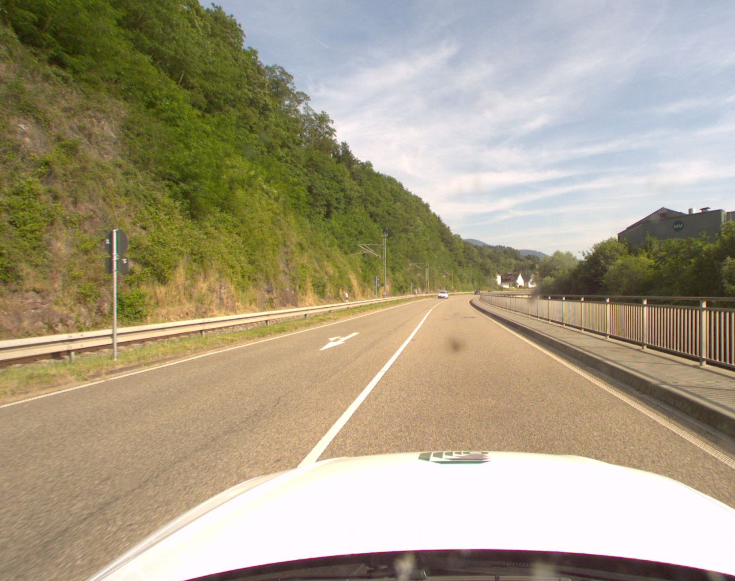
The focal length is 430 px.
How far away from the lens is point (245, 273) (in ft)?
111

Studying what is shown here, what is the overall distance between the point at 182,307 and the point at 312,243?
33941 mm

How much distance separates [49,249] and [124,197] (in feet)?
20.9

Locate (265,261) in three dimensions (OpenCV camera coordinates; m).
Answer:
(-7.97, -2.41, 37.57)

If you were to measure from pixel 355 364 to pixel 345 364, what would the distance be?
20 centimetres

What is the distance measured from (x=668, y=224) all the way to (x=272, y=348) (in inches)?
3241

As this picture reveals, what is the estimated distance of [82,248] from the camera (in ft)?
67.4

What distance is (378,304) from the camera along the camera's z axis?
37.6 meters

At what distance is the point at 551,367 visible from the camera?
7.83 meters

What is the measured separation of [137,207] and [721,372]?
2581 centimetres

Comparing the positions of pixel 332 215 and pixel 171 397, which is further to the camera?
pixel 332 215

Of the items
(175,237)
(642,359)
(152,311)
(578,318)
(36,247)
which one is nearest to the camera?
(642,359)

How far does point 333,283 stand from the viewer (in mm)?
59020

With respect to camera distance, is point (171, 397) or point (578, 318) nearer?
point (171, 397)

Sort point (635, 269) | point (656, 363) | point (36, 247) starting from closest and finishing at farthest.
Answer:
point (656, 363)
point (36, 247)
point (635, 269)

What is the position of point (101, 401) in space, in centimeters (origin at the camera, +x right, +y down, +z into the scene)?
(-364, 156, 691)

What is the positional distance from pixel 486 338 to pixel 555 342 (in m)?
2.72

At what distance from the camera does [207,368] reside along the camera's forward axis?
9262 millimetres

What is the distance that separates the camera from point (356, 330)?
17.4 meters

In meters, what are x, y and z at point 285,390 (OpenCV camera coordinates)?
(-1.18, 1.51, 6.96)

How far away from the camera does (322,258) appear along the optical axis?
56.5 metres

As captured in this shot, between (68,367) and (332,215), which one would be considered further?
(332,215)

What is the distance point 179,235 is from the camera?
88.2 ft
